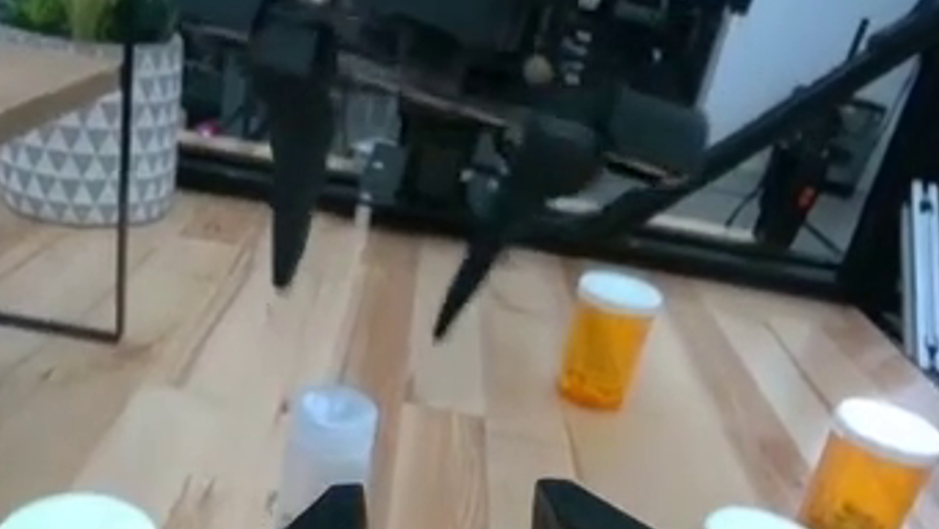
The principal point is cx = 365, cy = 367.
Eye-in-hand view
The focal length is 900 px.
Locate the potted plant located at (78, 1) in 3D relative to the camera. Output x, y, z in mm, where the axes are x right, y down, z forward.
(-187, -239, 577)

x, y, z in mm of the orange white-capped bottle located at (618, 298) relative to the camera (x right, y down, z forward)?
(133, -37, 471)

